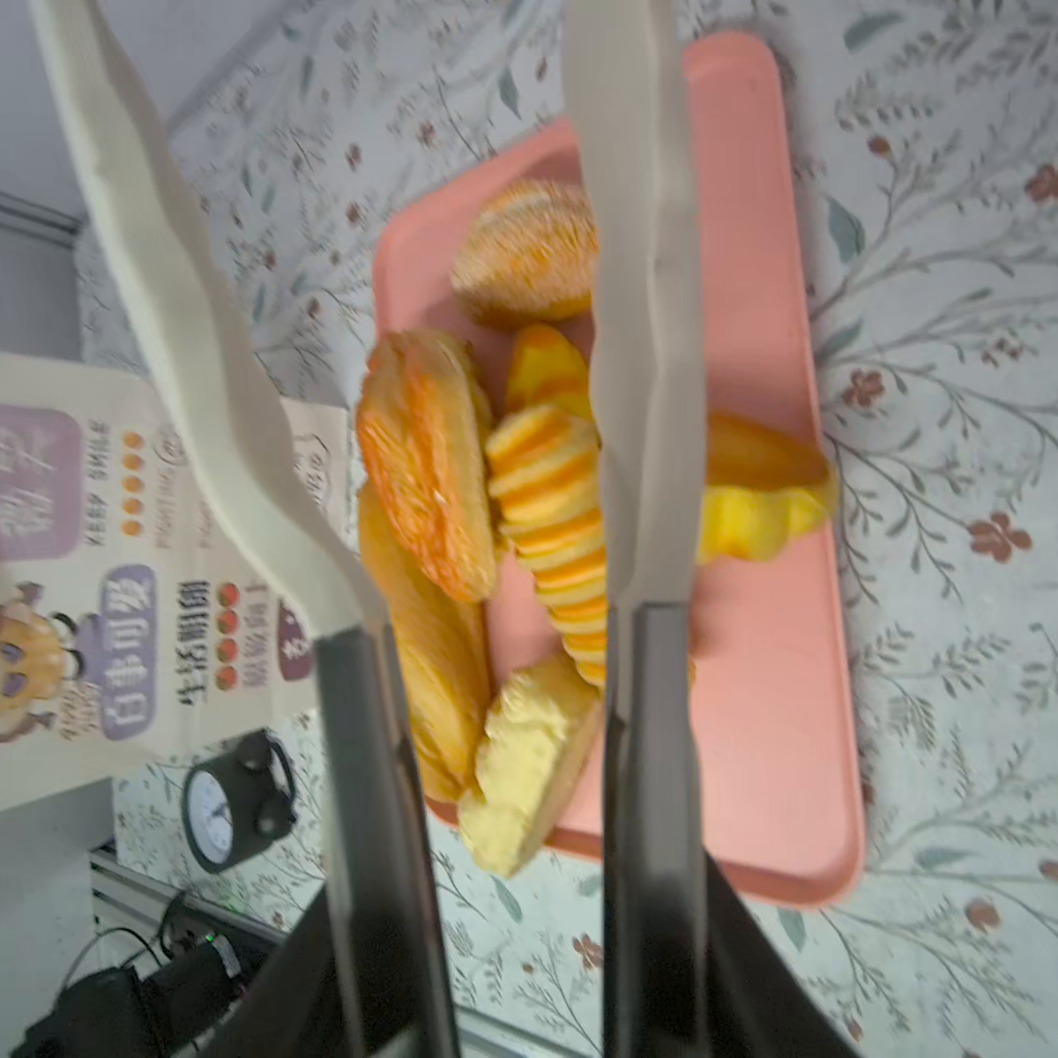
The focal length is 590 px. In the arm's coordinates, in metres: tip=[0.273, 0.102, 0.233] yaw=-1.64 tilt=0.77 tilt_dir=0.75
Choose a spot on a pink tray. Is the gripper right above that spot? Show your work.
Pink tray: pixel (771, 696)
Spot straight below the gripper: (795, 644)
Error right in the image ≈ -0.011 m
Error up in the image ≈ -0.024 m
Image right, in the arm's axes = (cos(yaw), sin(yaw)) = (cos(-1.64), sin(-1.64)) = (-0.069, -0.998)
Image up, in the arm's axes = (-sin(yaw), cos(yaw)) = (0.998, -0.069)
Move = error right · image right + error up · image up = -0.011 · (-0.069, -0.998) + (-0.024) · (0.998, -0.069) = (-0.023, 0.013) m
New position = tip + move = (0.273, 0.102) + (-0.023, 0.013) = (0.250, 0.115) m
Length of the move = √((-0.023)² + 0.013²) = 0.026 m
Lined up (within 0.02 m)? 0.026 ≥ 0.02, so no
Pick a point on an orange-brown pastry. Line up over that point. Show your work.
Orange-brown pastry: pixel (424, 416)
Spot straight below the gripper: (795, 644)
Error right in the image ≈ -0.121 m
Error up in the image ≈ 0.094 m
Image right, in the arm's axes = (cos(yaw), sin(yaw)) = (cos(-1.64), sin(-1.64)) = (-0.069, -0.998)
Image up, in the arm's axes = (-sin(yaw), cos(yaw)) = (0.998, -0.069)
Move = error right · image right + error up · image up = -0.121 · (-0.069, -0.998) + 0.094 · (0.998, -0.069) = (0.102, 0.114) m
New position = tip + move = (0.273, 0.102) + (0.102, 0.114) = (0.375, 0.216) m
Length of the move = √(0.102² + 0.114²) = 0.153 m
Lined up to begin with (within 0.02 m)? 0.153 ≥ 0.02, so no
